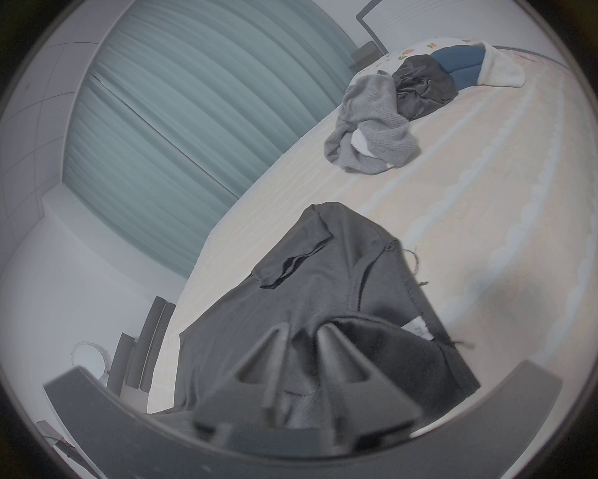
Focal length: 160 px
Is the point at column 384, row 233 nearer to the camera than the point at column 385, row 138, or the other way round?
a: the point at column 384, row 233 b: the point at column 385, row 138
Answer:
a
The point at column 179, row 203: less than 60 cm from camera?
a: Yes b: No
Answer:
b
camera-to-point at column 159, row 262 minus camera-to-point at column 417, row 146?
a: 89.0 cm b: 169.2 cm
Answer:
b
What's the z-distance of the point at column 406, row 308 from the camera?
a: 14.8 cm b: 10.5 cm
Answer:
b
Depth reading at the point at column 212, row 249?
a: 51.0 cm b: 32.5 cm c: 80.2 cm d: 20.7 cm
Answer:
c
Determine the distance from the point at column 406, row 308 to the point at column 212, row 249.
a: 49.6 cm b: 88.5 cm
Answer:
b
Based on this photo, what's the distance between the point at column 385, row 138 and the point at column 159, row 262?
a: 174.6 cm b: 277.5 cm c: 441.1 cm d: 109.9 cm
Answer:
b
What is the Euclidean distance between the point at column 384, row 233 and the point at column 417, row 146?
a: 16.9 cm b: 69.7 cm c: 34.3 cm d: 141.7 cm
Answer:
a
